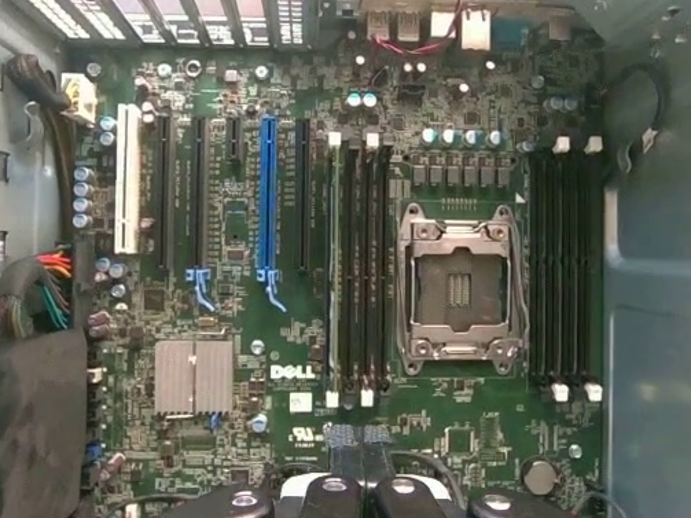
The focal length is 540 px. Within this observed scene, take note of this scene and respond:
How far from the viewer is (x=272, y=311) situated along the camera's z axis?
32.9cm

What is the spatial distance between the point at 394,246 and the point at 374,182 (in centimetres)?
4.2

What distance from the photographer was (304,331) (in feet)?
1.086

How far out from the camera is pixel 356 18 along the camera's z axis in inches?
12.44

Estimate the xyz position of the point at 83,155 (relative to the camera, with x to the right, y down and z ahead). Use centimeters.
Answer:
(-15.9, -6.2, 32.0)

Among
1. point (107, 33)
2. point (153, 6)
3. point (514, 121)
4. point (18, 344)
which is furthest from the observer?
point (514, 121)

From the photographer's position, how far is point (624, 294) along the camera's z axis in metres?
0.326

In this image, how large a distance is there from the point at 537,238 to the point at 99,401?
0.933 ft

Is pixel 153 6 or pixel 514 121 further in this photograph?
pixel 514 121

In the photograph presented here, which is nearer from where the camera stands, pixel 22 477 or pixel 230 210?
pixel 22 477

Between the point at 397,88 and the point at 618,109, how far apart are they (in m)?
0.134

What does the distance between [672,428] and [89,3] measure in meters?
0.370

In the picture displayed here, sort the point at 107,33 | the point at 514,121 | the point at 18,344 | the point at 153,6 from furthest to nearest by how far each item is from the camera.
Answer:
the point at 514,121 > the point at 107,33 > the point at 153,6 > the point at 18,344

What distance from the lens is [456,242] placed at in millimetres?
329

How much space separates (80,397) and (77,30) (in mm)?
205

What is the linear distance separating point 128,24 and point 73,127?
0.070 meters

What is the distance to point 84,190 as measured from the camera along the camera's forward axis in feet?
1.023

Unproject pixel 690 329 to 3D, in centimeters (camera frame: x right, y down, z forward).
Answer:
(17.1, 3.5, 27.2)

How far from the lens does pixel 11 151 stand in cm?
26.5

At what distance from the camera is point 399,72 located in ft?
1.093

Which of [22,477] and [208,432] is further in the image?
[208,432]

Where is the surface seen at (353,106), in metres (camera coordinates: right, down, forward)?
(0.005, -0.092, 0.325)

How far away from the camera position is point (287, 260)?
12.98 inches
